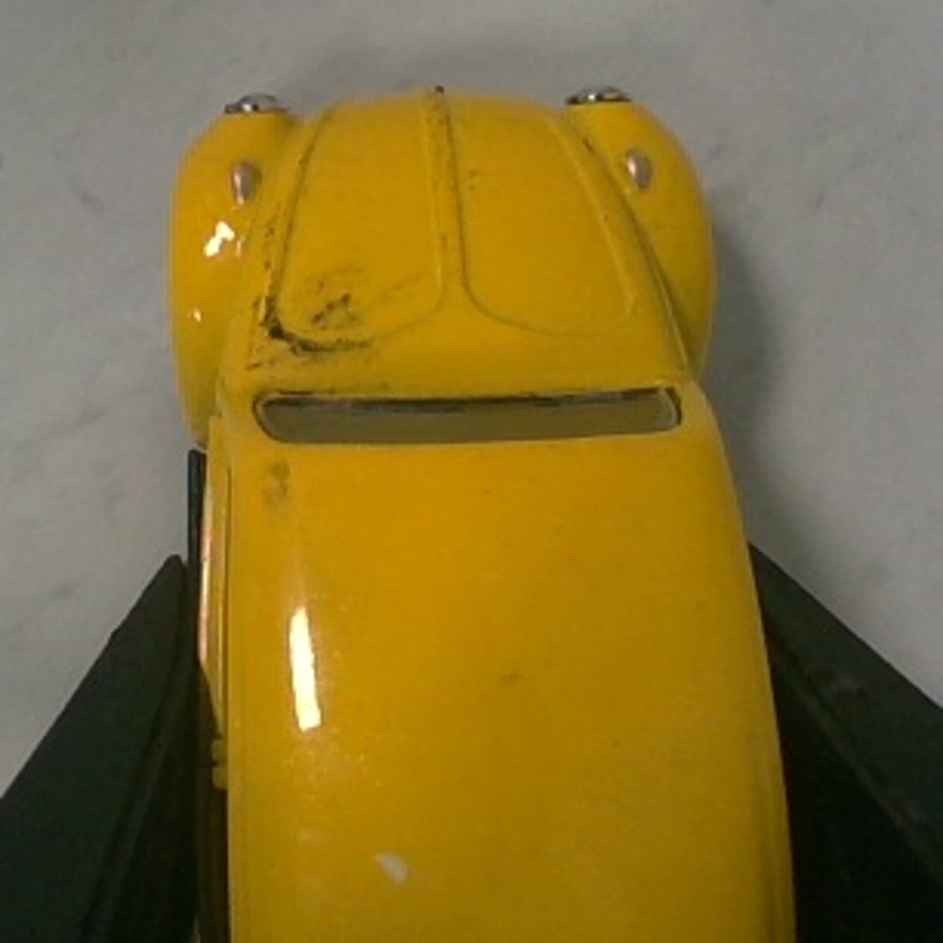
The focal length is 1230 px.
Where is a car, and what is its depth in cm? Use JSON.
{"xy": [497, 808], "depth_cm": 7.3}
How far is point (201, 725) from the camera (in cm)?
8.2
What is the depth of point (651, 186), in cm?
10.4
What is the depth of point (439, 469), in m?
0.084
